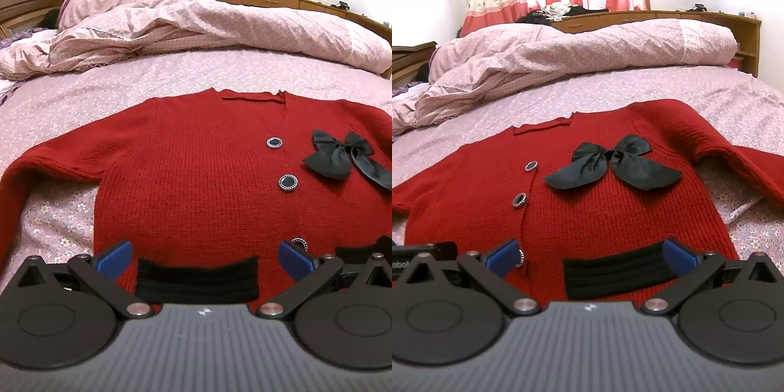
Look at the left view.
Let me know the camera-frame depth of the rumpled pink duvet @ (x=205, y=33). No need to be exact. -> about 57 cm
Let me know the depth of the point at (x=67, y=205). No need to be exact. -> about 24 cm
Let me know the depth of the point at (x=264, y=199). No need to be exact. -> about 23 cm
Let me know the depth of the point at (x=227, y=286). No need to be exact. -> about 20 cm
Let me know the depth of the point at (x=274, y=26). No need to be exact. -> about 55 cm
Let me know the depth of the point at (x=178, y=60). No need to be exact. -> about 56 cm
